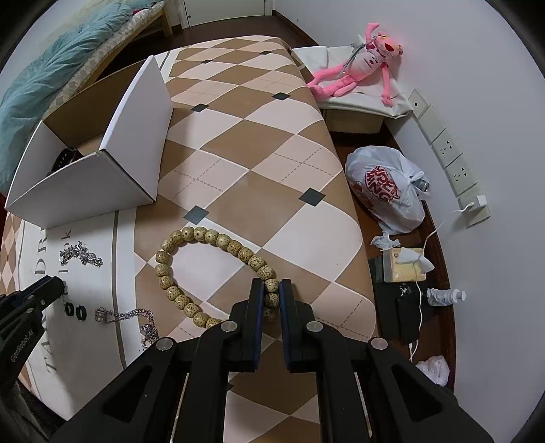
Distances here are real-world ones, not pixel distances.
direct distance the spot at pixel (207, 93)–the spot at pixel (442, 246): 71.6 cm
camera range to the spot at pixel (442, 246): 50.1 cm
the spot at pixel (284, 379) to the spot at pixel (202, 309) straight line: 7.0 cm
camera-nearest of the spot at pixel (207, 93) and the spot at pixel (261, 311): the spot at pixel (261, 311)
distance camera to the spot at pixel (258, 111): 17.4 cm
